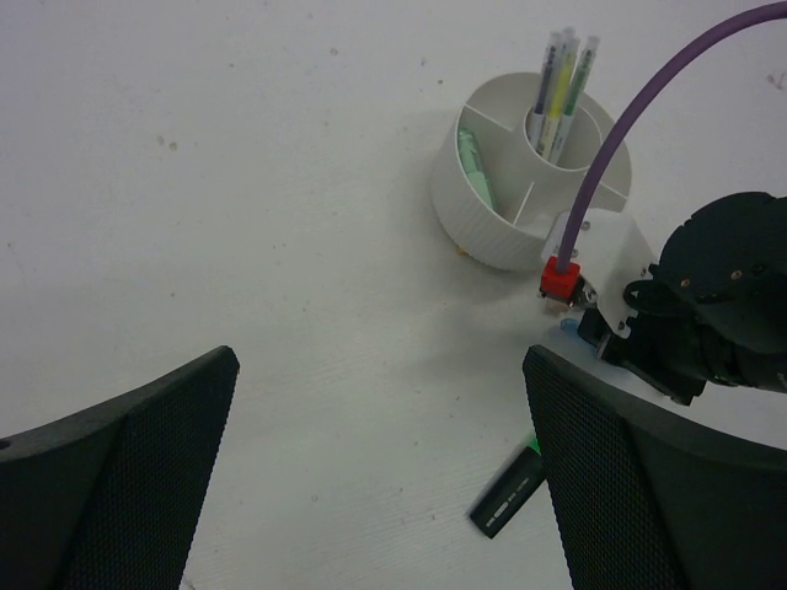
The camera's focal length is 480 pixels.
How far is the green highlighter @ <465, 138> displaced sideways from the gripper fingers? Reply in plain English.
It comes to 0.060 m right.
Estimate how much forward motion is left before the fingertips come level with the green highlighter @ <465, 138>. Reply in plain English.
Roughly 0.258 m ahead of the tips.
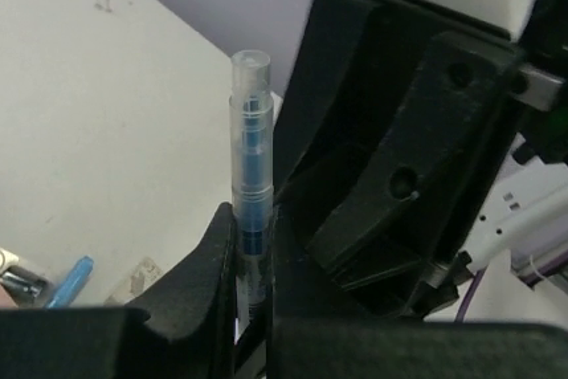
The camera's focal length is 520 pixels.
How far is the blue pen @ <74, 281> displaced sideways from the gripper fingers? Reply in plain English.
It comes to 0.157 m left.
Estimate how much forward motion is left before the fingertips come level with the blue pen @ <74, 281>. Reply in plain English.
Roughly 0.119 m ahead of the tips.
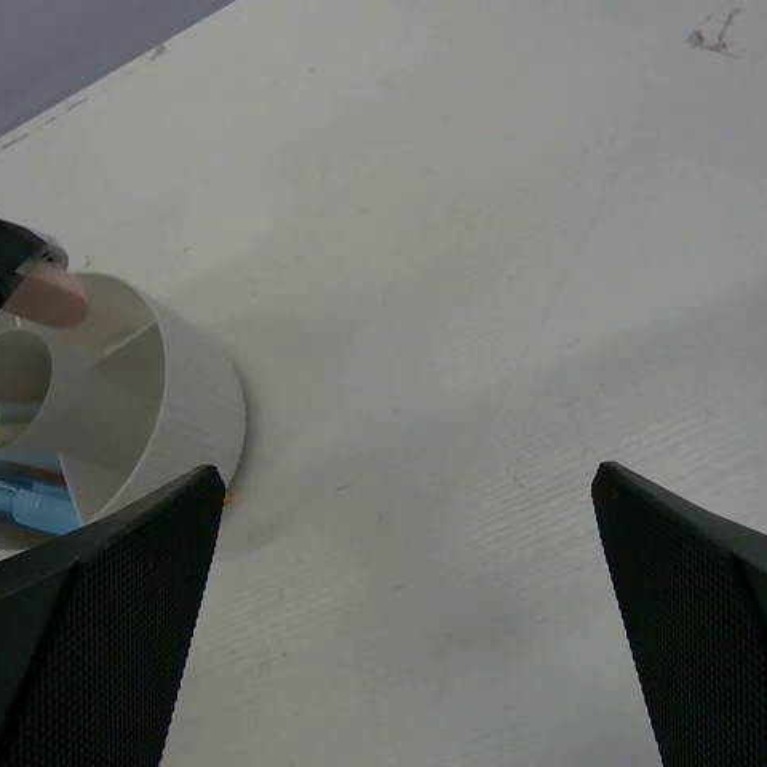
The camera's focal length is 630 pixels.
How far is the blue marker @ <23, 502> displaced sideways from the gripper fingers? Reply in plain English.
It comes to 0.196 m left.
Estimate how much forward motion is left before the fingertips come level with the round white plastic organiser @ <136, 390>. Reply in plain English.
Roughly 0.128 m ahead of the tips.
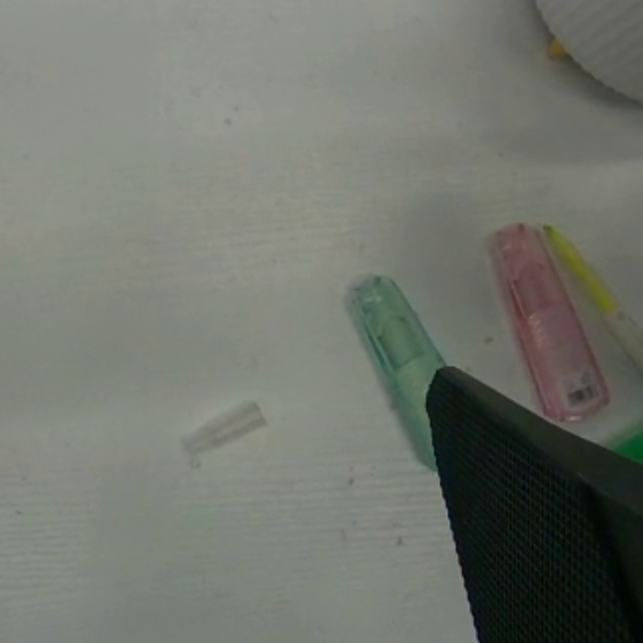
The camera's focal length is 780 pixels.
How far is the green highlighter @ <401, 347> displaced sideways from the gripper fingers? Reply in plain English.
It comes to 0.080 m right.
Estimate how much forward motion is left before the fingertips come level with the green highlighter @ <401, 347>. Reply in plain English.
Roughly 0.116 m ahead of the tips.
